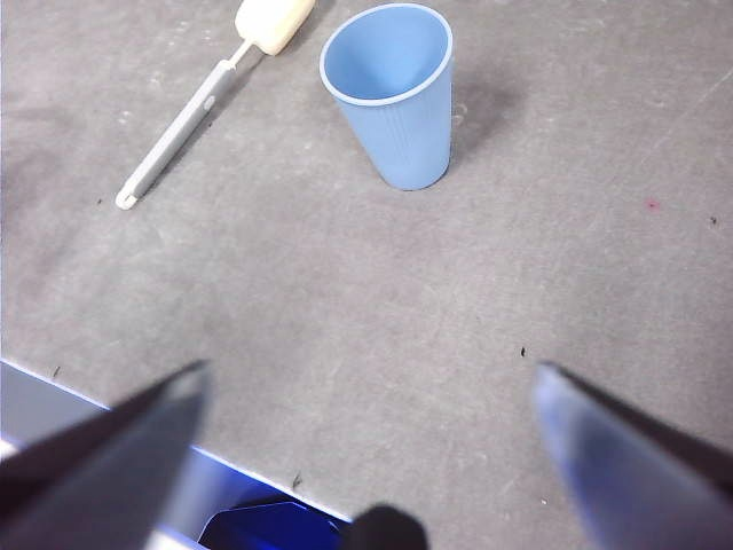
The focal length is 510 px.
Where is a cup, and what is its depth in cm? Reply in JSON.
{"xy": [387, 60], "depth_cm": 36.1}
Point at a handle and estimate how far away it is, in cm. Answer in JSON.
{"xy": [220, 79], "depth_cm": 48.4}
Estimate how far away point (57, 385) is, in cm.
39.5
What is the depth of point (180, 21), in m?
0.557
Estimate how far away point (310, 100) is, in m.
0.463
